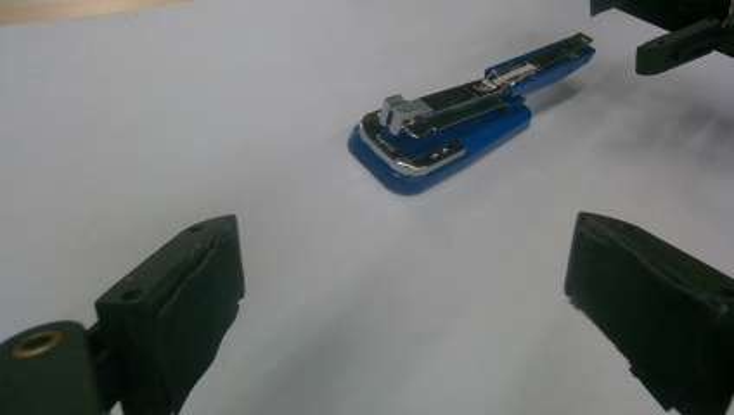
Operator: How far into the scene is the spot at pixel column 584, row 268, counting from the camera?
[A] 16.2 cm
[B] 8.6 cm
[C] 56.6 cm
[D] 30.2 cm
Robot: B
Operator: Where along the depth axis is the spot at pixel column 227, row 33, counting from the camera?
[A] 56.1 cm
[B] 29.0 cm
Robot: B
Operator: Estimate the distance between the camera and the spot at pixel column 291, row 396.
[A] 29.3 cm
[B] 13.6 cm
[C] 135.4 cm
[D] 63.0 cm
Robot: B
Operator: How distant is the spot at pixel column 518, row 38 from the spot at pixel column 350, row 391?
[A] 59.4 cm
[B] 36.2 cm
Robot: B
Operator: Quick one: how much further out is the spot at pixel column 518, row 38 than the spot at pixel column 44, row 135?
[A] 6.2 cm
[B] 10.3 cm
[C] 17.1 cm
Robot: C
Operator: What distance is there between the spot at pixel column 227, row 33 and the spot at pixel column 44, row 135?
[A] 14.9 cm
[B] 26.8 cm
[C] 48.2 cm
Robot: A
Operator: Nearer to camera: the spot at pixel column 173, row 185, or the spot at pixel column 350, row 391?
[A] the spot at pixel column 350, row 391
[B] the spot at pixel column 173, row 185
Robot: A
